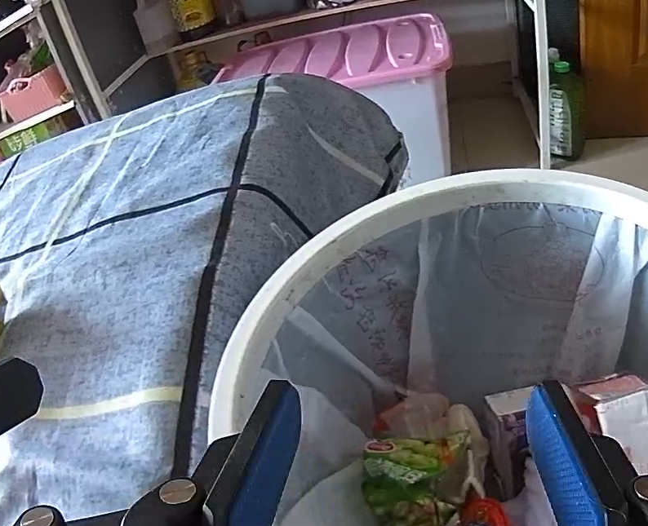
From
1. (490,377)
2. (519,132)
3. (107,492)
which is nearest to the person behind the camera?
(107,492)

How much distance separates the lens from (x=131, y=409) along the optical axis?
206 millimetres

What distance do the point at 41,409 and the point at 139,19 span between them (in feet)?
4.035

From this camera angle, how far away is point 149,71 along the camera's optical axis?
4.260 feet

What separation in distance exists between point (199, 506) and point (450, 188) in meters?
0.216

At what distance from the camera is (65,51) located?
3.208ft

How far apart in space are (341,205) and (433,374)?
16.9cm

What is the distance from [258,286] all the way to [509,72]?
127.9 cm

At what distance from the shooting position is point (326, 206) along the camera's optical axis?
387mm

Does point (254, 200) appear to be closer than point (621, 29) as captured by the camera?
Yes

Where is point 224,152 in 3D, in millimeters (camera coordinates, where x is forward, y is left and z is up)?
(356, 74, 80)

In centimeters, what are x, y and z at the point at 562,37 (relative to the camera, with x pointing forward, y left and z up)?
(100.3, -54.2, 54.0)

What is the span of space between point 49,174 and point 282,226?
11.67 inches

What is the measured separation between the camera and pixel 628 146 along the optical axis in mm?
1039

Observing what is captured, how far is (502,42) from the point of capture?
123.1cm

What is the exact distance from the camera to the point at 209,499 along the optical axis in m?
0.078

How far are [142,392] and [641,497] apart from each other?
20.0 cm

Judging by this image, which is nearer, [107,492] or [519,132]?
[107,492]

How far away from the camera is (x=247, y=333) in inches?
8.62

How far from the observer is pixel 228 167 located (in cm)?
34.0

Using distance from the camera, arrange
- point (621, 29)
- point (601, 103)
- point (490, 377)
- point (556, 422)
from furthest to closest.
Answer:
point (601, 103) > point (621, 29) > point (490, 377) > point (556, 422)

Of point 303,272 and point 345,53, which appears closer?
point 303,272

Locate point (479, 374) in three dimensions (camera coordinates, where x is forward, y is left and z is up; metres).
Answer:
(0.296, -0.095, -0.070)
